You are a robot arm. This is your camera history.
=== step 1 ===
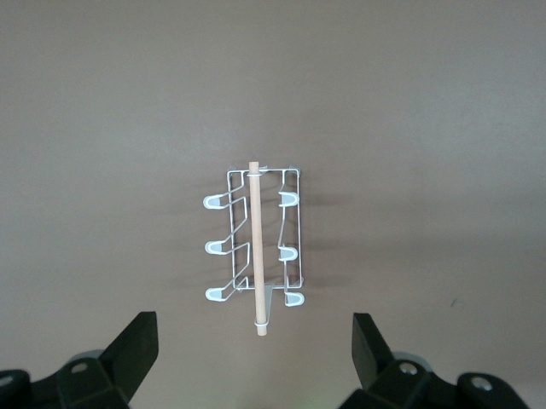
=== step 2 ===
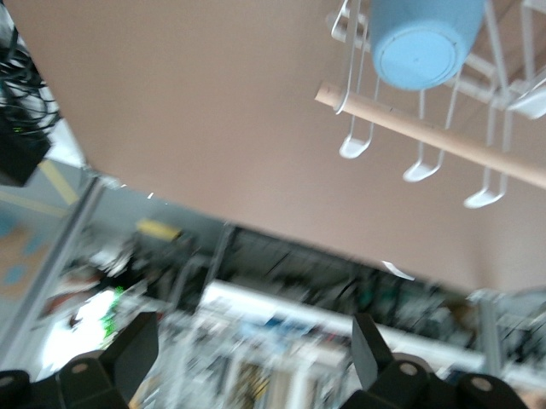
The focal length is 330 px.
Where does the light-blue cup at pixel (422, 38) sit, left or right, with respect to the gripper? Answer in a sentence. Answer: Relative to the end effector, the light-blue cup at pixel (422, 38) falls on the right.
